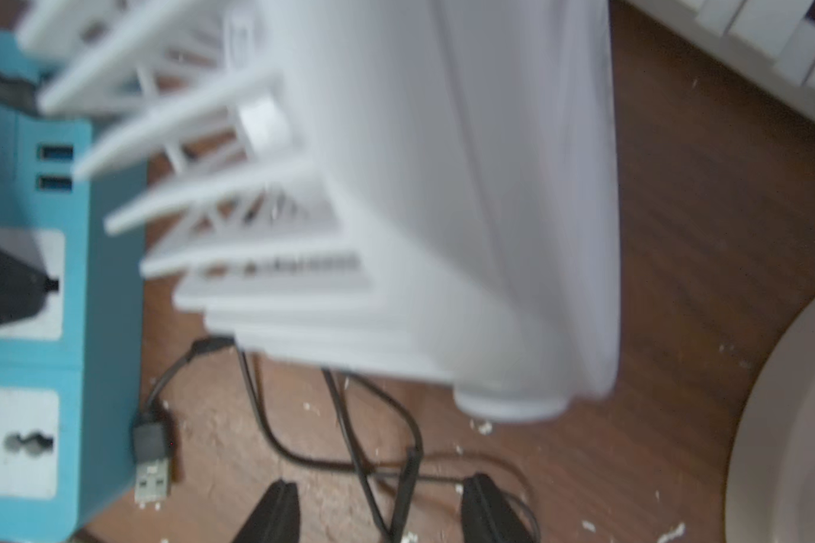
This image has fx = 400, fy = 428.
> Suppose the picture is spun 180°: on which side of the strip at pixel (27, 347) does the loose USB plug at pixel (153, 450) land, right or left?
left
> Pushing the loose USB plug at pixel (153, 450) over toward the strip at pixel (27, 347): right or left, camera view?
left
